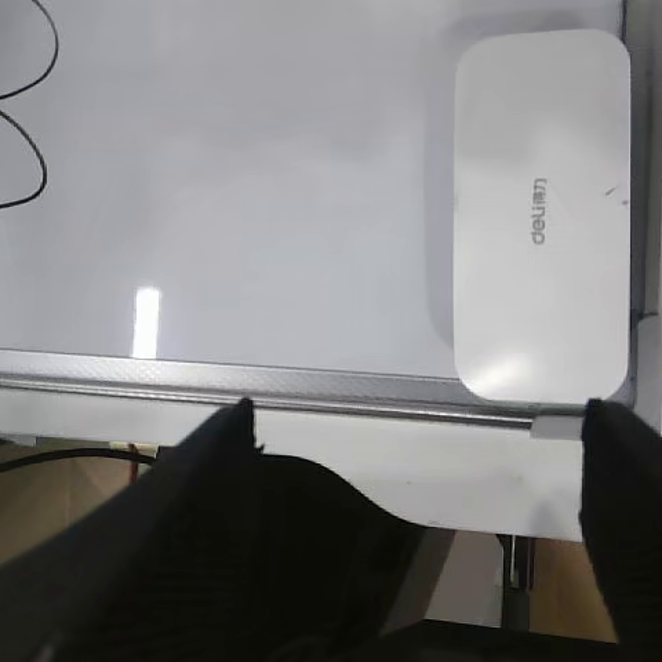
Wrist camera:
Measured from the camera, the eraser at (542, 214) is 237 mm away.
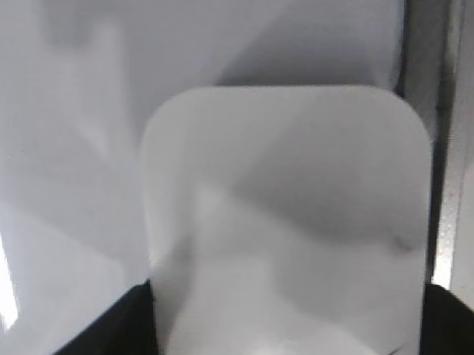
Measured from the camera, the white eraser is 105 mm away.
